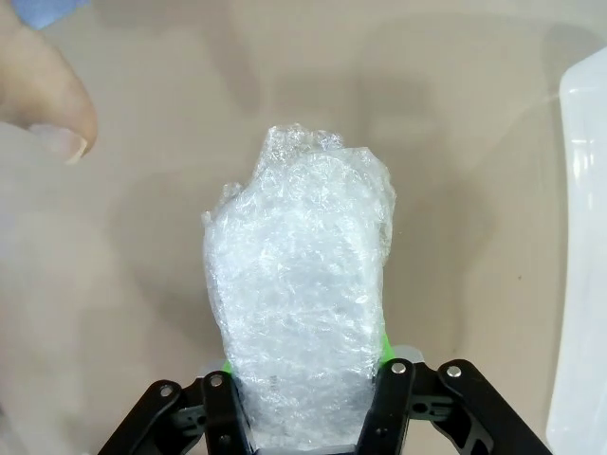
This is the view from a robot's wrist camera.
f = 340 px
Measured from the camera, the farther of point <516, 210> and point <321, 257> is point <516, 210>.
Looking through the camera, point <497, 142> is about 16.8 cm away.
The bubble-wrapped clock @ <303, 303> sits 10.3 cm from the camera.
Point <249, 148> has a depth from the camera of 16.8 cm.
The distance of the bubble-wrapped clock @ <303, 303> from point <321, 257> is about 1.5 cm.
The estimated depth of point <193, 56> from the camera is 15.8 cm.
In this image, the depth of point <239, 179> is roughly 17.1 cm.
